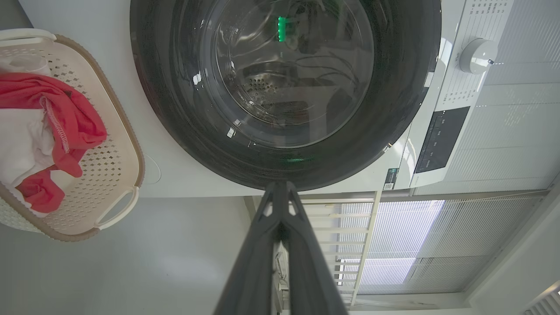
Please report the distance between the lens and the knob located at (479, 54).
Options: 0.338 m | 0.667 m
0.338 m
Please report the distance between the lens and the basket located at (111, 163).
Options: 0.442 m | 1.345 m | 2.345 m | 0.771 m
0.442 m
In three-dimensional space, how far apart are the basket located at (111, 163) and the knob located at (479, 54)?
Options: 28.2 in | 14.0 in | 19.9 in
28.2 in
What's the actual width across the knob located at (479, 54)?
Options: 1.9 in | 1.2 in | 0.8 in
1.9 in
